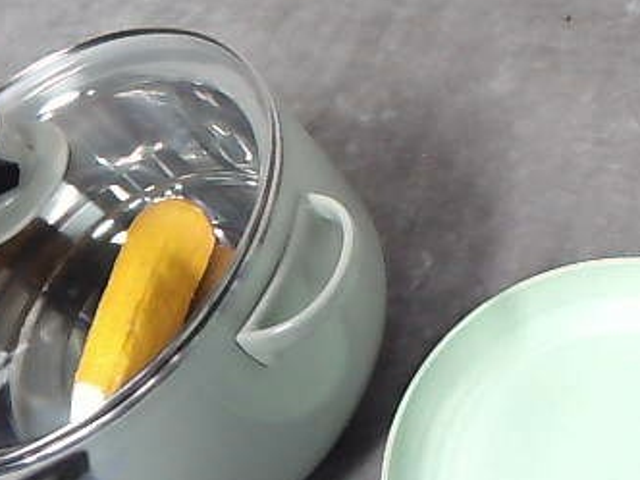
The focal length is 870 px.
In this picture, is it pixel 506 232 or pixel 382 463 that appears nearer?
pixel 382 463

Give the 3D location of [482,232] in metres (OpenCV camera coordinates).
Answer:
(0.090, -0.004, 0.477)

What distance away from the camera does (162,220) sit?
0.461 m

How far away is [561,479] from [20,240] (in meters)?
0.322

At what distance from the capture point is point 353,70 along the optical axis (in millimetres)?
605

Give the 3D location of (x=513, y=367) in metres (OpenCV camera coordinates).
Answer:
(0.094, 0.062, 0.412)

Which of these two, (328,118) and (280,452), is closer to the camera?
(280,452)

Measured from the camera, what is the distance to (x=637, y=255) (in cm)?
42.5

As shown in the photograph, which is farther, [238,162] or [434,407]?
[238,162]

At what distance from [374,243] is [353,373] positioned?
7.5 cm

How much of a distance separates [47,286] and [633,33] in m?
0.370

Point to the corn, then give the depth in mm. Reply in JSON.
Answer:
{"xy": [147, 295], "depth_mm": 433}

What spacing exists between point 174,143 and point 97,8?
1.201ft

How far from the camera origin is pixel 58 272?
1.696 ft

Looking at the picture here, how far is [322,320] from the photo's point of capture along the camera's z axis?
1.120 feet

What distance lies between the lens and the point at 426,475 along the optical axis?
39.7 centimetres

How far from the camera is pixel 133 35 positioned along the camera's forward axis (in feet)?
1.532

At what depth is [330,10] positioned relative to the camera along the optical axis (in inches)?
25.86
